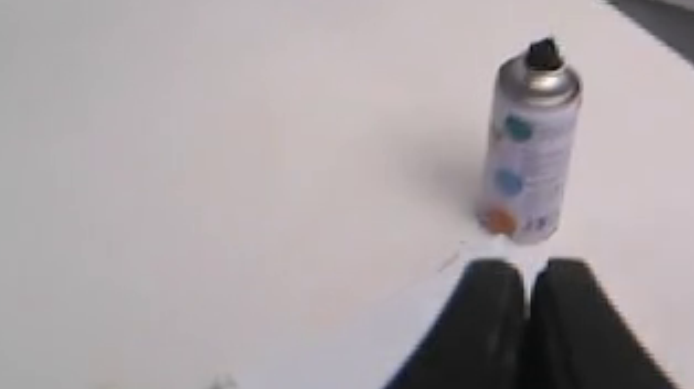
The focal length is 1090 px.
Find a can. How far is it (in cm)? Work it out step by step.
Location: (535, 89)
Edge pixels: (490, 134), (571, 145)
Span in the image = √((571 - 490)² + (145 - 134)²) = 82 px
Actual span ≈ 5.5 cm
Depth = focal length × actual span / span in the image = 1090 × 5.5 / 82 = 73.1 cm
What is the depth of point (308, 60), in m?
0.917
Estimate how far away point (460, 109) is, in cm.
88.7
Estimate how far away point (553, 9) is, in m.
1.012
